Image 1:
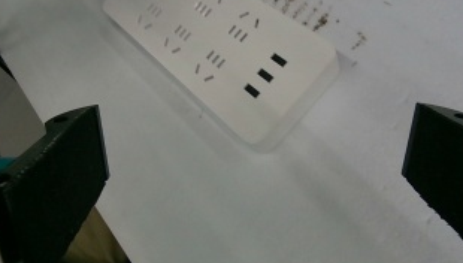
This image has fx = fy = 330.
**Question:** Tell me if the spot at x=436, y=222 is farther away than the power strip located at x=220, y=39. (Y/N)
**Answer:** N

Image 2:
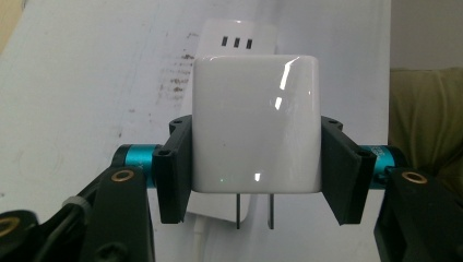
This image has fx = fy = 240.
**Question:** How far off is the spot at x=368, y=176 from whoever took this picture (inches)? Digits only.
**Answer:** 2.6

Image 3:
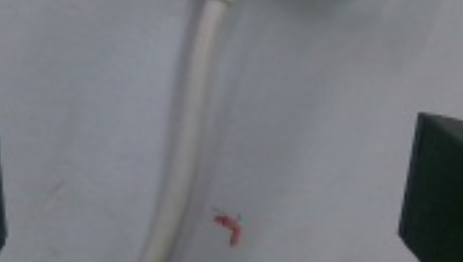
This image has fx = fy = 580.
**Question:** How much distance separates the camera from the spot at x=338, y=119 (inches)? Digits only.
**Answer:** 7.6

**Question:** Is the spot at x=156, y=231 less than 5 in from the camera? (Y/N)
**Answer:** N

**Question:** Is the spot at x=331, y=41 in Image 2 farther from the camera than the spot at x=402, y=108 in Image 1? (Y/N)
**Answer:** Y

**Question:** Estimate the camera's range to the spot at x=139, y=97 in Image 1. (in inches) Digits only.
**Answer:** 11.6

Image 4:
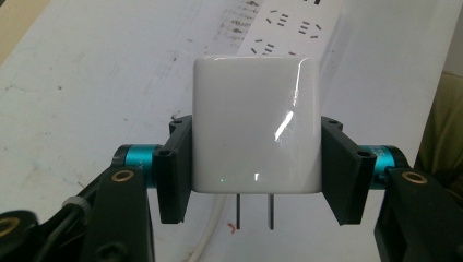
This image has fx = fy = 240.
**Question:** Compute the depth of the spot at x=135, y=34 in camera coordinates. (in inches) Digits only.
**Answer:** 12.1

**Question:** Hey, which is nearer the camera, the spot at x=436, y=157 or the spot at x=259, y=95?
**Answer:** spot at x=259, y=95

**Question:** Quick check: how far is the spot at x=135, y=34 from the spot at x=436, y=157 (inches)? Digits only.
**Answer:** 19.6

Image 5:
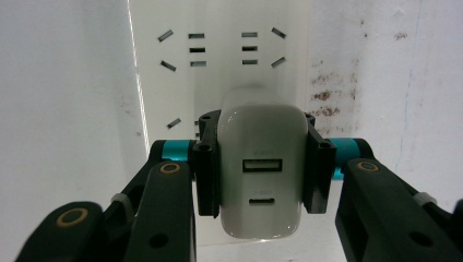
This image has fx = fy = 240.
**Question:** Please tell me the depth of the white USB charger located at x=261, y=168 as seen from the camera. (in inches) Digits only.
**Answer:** 3.2

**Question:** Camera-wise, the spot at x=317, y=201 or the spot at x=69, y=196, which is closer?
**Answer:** spot at x=317, y=201

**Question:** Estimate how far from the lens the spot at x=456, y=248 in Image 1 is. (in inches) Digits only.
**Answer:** 7.3

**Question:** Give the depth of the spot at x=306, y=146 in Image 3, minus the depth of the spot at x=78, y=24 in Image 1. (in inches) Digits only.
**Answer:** -6.3

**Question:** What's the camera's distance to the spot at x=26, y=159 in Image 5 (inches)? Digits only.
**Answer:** 5.8

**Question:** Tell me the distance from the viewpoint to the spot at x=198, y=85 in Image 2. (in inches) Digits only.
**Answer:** 3.5

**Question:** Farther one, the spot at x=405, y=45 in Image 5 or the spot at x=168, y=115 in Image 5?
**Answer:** spot at x=405, y=45 in Image 5

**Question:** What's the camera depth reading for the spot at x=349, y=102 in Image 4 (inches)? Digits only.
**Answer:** 10.5

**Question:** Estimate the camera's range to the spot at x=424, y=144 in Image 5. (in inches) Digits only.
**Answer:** 6.6

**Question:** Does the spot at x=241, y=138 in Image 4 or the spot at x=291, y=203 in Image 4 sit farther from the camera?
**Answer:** spot at x=291, y=203 in Image 4

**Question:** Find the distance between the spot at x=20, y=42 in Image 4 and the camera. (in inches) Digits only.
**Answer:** 12.5

